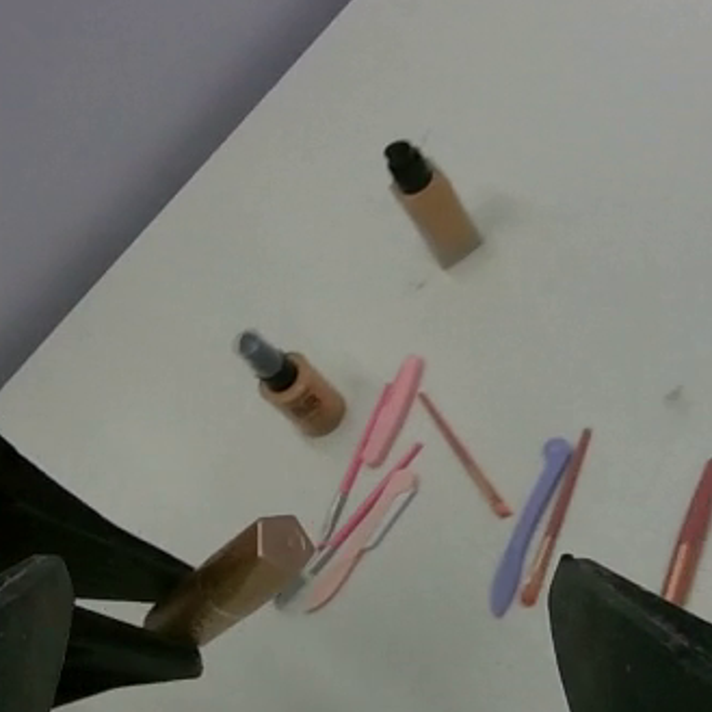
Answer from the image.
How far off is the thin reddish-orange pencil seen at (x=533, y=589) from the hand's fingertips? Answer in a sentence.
It measures 0.331 m.
